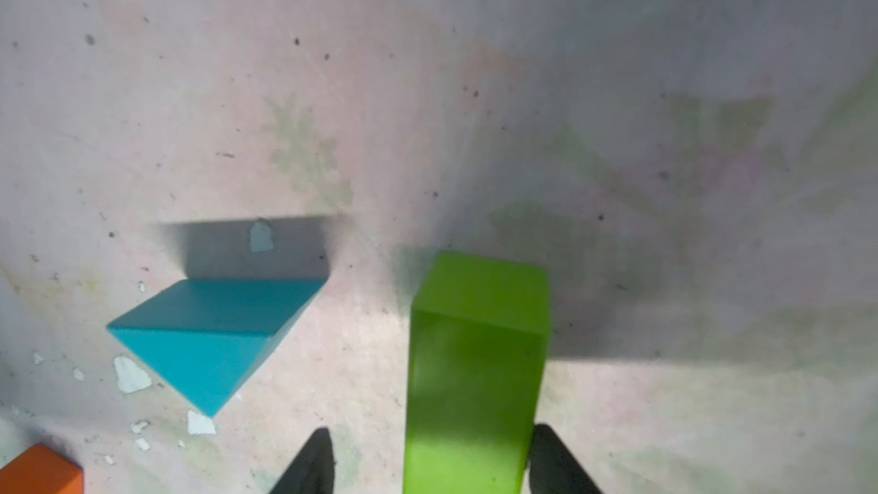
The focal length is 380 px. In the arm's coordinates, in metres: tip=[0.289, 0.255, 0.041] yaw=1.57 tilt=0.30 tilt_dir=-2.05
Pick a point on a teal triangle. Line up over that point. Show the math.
Teal triangle: pixel (215, 337)
Spot straight below the gripper: (421, 436)
Gap right in the image ≈ -0.055 m
Gap up in the image ≈ 0.018 m
Image right, in the arm's axes = (cos(yaw), sin(yaw)) = (cos(1.57), sin(1.57)) = (0.001, 1.000)
Image up, in the arm's axes = (-sin(yaw), cos(yaw)) = (-1.000, 0.001)
Move = gap right · image right + gap up · image up = -0.055 · (0.001, 1.000) + 0.018 · (-1.000, 0.001) = (-0.018, -0.055) m
Target = tip + move = (0.289, 0.255) + (-0.018, -0.055) = (0.271, 0.200) m
Length of the move = √((-0.018)² + (-0.055)²) = 0.058 m
Lined up already (within 0.02 m)? 0.058 ≥ 0.02, so no
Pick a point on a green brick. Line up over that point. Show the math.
Green brick: pixel (476, 390)
Spot straight below the gripper: (421, 436)
Gap right in the image ≈ 0.013 m
Gap up in the image ≈ 0.019 m
Image right, in the arm's axes = (cos(yaw), sin(yaw)) = (cos(1.57), sin(1.57)) = (0.001, 1.000)
Image up, in the arm's axes = (-sin(yaw), cos(yaw)) = (-1.000, 0.001)
Move = gap right · image right + gap up · image up = 0.013 · (0.001, 1.000) + 0.019 · (-1.000, 0.001) = (-0.019, 0.013) m
Target = tip + move = (0.289, 0.255) + (-0.019, 0.013) = (0.270, 0.268) m
Length of the move = √((-0.019)² + 0.013²) = 0.023 m
Lined up already (within 0.02 m)? 0.023 ≥ 0.02, so no
